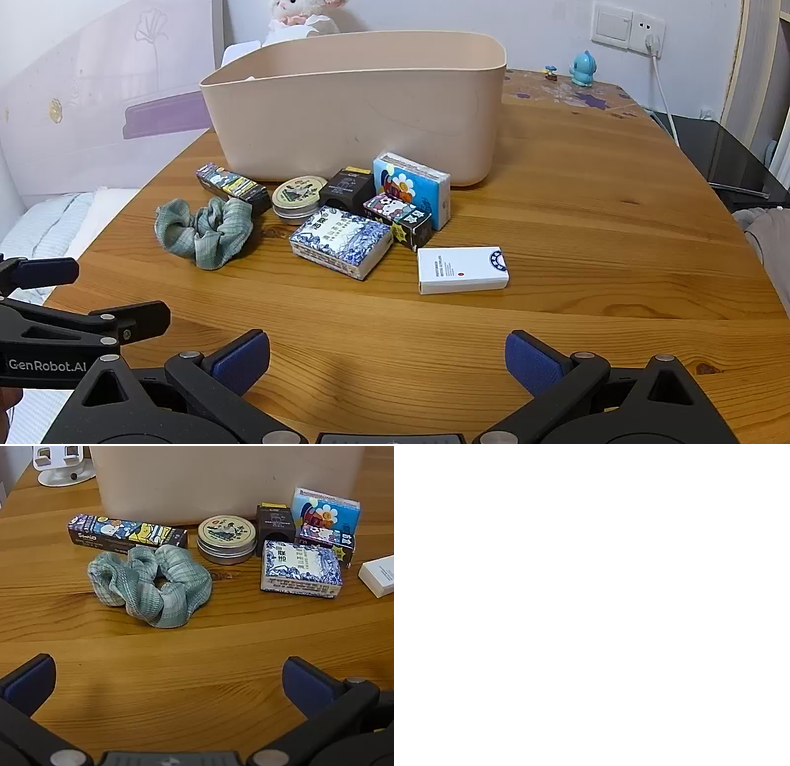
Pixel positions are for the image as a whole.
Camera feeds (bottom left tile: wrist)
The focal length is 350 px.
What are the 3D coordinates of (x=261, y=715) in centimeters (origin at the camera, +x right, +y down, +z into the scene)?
(4.0, 6.7, 20.0)

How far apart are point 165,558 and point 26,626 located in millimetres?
123

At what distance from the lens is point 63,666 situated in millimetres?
223

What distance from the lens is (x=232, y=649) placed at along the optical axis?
236mm

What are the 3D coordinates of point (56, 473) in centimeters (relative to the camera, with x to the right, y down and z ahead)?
(-19.5, -18.3, 42.6)

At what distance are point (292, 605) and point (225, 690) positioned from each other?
0.094 m

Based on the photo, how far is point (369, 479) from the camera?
17.57 inches

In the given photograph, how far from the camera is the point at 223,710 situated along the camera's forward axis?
0.667 ft

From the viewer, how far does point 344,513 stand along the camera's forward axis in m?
0.291

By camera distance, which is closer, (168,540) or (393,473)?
(168,540)

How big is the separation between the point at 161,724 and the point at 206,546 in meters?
0.157

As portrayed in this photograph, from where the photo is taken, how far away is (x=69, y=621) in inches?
9.90

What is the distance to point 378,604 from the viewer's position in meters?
0.265

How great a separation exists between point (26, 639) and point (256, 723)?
175mm

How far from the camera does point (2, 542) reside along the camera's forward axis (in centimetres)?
32.8

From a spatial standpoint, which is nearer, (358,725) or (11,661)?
(358,725)

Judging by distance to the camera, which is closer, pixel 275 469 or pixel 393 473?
pixel 275 469

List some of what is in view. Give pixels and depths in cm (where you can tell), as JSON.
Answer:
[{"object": "table", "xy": [216, 644], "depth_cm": 24.0}, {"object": "bin", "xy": [226, 459], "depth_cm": 28.1}, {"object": "round tin", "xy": [226, 540], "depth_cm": 29.1}, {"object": "scrunchie", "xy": [149, 582]}]
